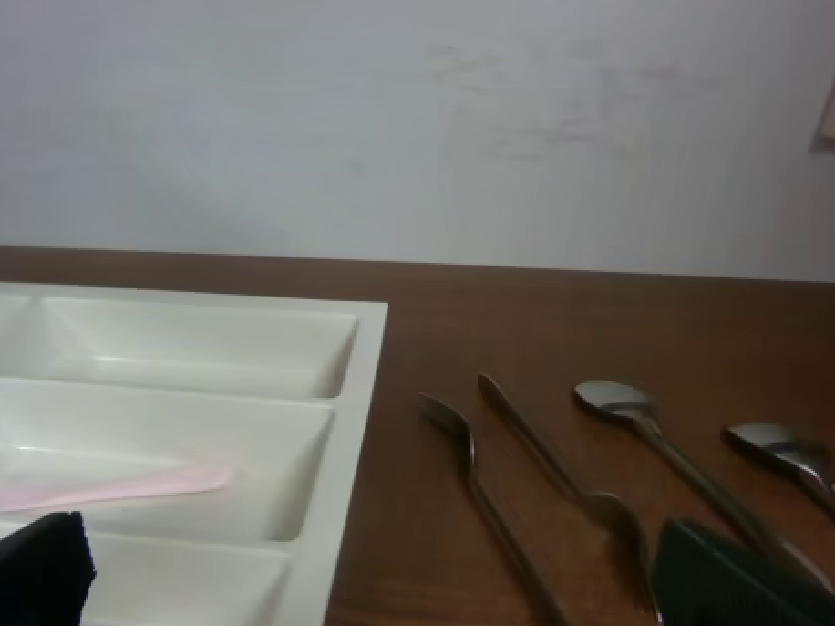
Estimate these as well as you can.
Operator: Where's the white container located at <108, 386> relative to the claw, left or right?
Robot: Left
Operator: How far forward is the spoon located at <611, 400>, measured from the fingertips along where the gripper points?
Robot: 27.6 centimeters
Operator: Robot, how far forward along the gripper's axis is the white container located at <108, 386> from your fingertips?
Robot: 22.6 centimeters
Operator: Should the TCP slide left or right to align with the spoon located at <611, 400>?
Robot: Right
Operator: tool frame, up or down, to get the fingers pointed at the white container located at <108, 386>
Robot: Down
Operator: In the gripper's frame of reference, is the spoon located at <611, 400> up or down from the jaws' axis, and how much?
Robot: Down by 14.3 centimeters
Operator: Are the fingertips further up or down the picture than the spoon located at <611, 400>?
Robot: Down
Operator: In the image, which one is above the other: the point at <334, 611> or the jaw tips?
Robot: The jaw tips
